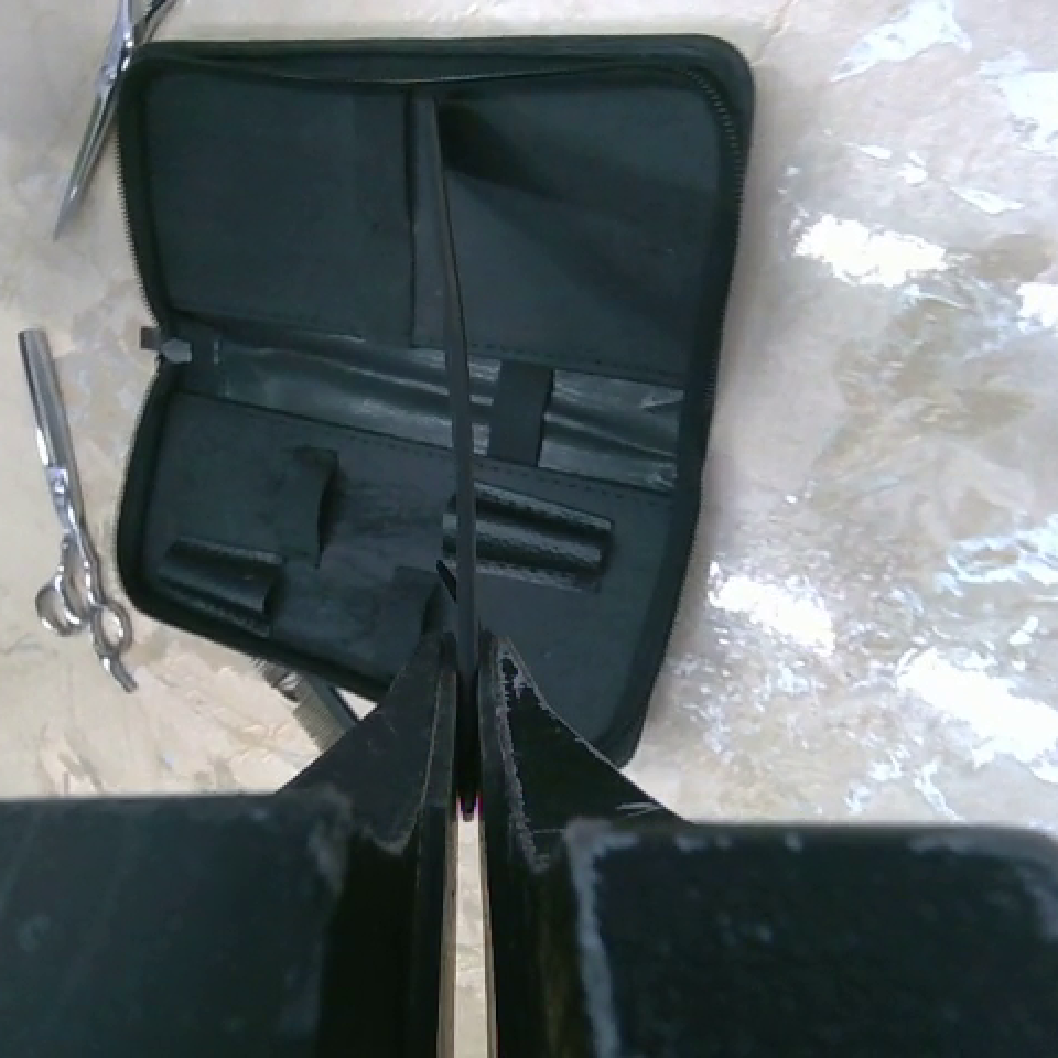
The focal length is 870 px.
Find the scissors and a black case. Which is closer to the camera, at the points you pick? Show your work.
Scissors: at (71, 605), depth ≈ 40.8 cm
Black case: at (287, 519), depth ≈ 32.3 cm
Compare the depths: 32.3 < 40.8
Answer: black case
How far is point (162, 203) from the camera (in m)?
0.315
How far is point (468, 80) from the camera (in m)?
0.250
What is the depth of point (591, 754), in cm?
9.0
